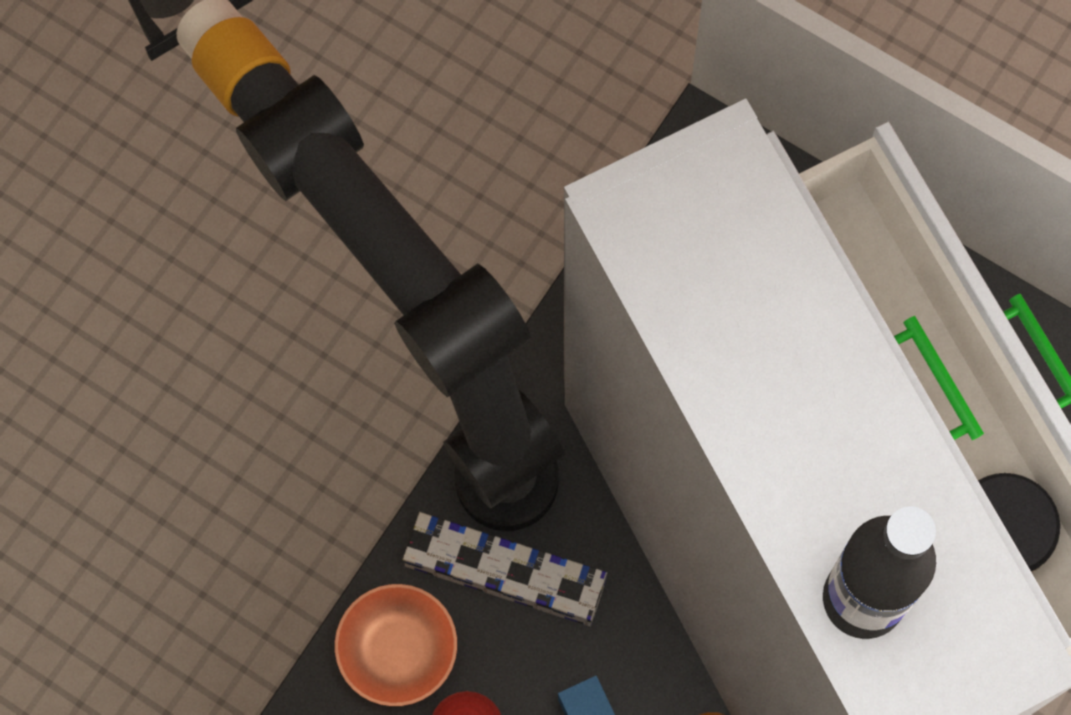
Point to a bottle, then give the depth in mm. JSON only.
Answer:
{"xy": [881, 573], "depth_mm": 1473}

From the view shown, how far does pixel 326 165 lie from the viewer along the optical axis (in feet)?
6.50

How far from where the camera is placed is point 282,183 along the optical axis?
2.00m

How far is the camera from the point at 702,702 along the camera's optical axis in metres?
2.21

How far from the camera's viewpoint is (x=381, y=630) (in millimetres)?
2233

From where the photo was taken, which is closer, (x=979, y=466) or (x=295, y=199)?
(x=979, y=466)

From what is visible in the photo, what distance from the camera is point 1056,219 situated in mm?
2232

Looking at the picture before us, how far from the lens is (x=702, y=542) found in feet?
6.17

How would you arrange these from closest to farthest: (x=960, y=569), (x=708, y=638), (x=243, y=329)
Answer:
(x=960, y=569) < (x=708, y=638) < (x=243, y=329)

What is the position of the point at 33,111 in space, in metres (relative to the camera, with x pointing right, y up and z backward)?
(-0.692, 0.338, -3.158)

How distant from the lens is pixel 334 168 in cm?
197.8

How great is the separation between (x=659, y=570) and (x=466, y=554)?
0.19 m

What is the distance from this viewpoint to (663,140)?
174.0 cm

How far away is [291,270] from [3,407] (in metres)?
0.42

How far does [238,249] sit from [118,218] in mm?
170

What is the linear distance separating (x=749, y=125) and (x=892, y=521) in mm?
430

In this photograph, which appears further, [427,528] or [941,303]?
[427,528]

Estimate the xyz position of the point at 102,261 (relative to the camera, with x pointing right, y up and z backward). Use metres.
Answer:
(-0.585, 0.129, -3.096)
